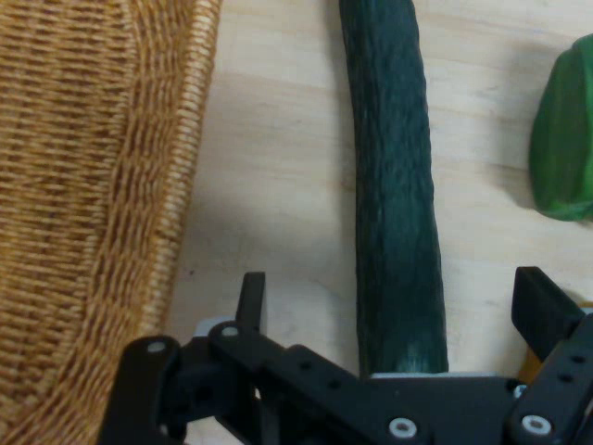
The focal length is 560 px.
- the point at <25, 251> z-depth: 25.3 cm.
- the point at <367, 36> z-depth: 25.4 cm.
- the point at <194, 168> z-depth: 19.6 cm.
